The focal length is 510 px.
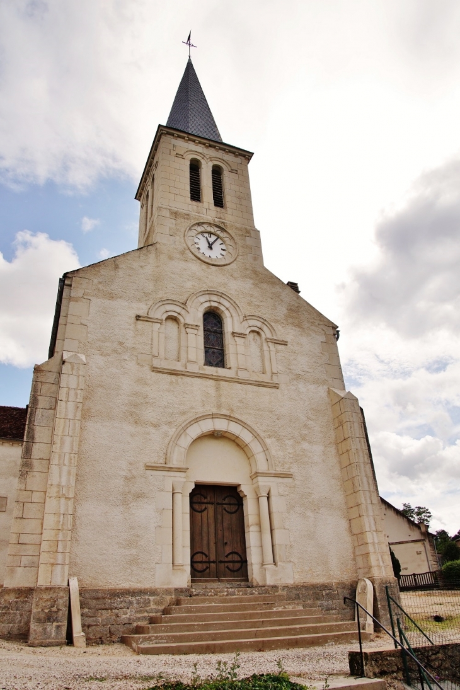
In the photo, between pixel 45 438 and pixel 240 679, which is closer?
pixel 240 679

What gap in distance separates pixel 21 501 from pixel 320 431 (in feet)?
23.8

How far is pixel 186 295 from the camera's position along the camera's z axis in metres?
13.8

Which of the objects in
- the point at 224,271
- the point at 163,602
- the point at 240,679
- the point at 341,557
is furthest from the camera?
the point at 224,271

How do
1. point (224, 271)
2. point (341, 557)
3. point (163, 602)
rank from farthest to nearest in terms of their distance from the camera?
point (224, 271) → point (341, 557) → point (163, 602)

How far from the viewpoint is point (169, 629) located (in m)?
8.59

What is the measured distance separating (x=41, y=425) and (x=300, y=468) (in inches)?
240

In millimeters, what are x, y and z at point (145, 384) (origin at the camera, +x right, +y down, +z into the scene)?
(-1984, 929, 11828)

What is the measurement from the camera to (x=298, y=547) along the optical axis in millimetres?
11453

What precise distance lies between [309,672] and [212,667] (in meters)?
1.27

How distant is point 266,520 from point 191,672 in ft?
18.1

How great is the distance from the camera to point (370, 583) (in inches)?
436

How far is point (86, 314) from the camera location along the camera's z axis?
12.1 m

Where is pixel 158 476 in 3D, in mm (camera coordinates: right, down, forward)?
(-1543, 2841, 10898)

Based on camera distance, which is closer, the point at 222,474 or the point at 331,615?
the point at 331,615

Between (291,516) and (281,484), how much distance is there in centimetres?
73

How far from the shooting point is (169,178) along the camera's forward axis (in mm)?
16234

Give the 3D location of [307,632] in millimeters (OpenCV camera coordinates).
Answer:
(1333, 4973, 8727)

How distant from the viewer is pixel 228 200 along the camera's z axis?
1700 centimetres

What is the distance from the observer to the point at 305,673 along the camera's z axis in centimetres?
649

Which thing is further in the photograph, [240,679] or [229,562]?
[229,562]

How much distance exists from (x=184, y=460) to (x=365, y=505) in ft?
14.6

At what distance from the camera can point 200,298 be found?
45.6 feet
